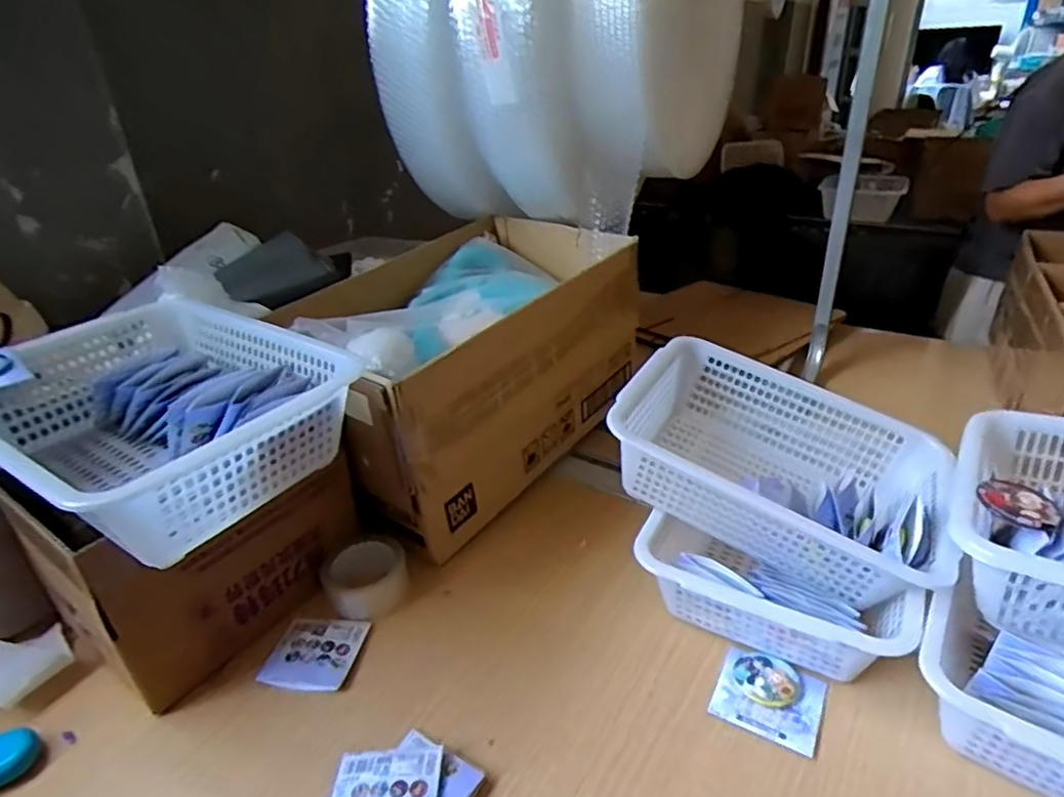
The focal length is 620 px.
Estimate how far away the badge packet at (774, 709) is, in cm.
58.2
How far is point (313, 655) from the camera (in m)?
0.643
